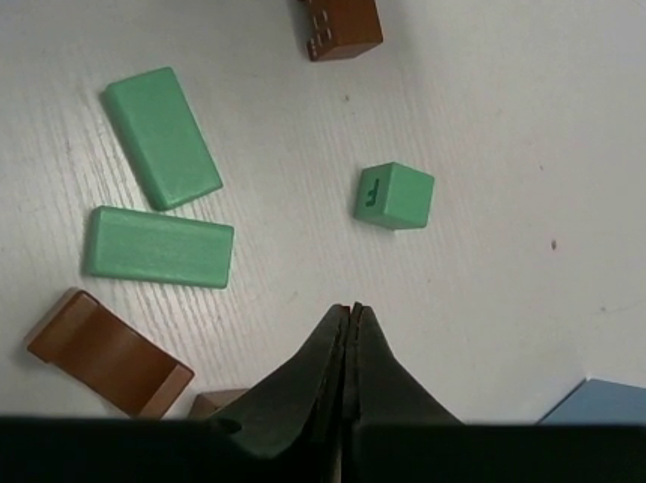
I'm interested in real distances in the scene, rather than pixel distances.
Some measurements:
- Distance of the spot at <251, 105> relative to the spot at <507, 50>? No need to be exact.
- My estimate is 0.19 m.
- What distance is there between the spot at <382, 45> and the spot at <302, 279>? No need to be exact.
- Approximately 0.14 m.
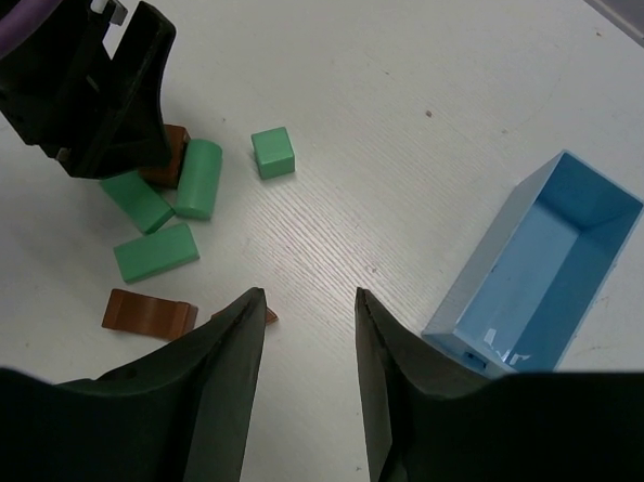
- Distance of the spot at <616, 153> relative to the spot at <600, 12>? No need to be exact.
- My estimate is 0.17 m.
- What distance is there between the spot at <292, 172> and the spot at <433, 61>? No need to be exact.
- Approximately 0.18 m.
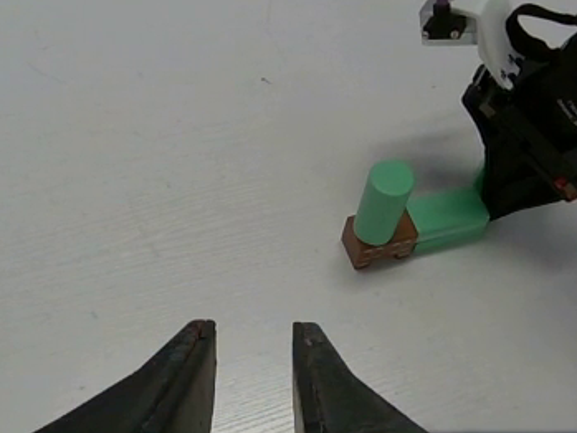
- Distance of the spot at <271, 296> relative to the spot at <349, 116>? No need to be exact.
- My estimate is 0.19 m.
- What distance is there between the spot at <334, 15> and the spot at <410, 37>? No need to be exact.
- Approximately 0.08 m.
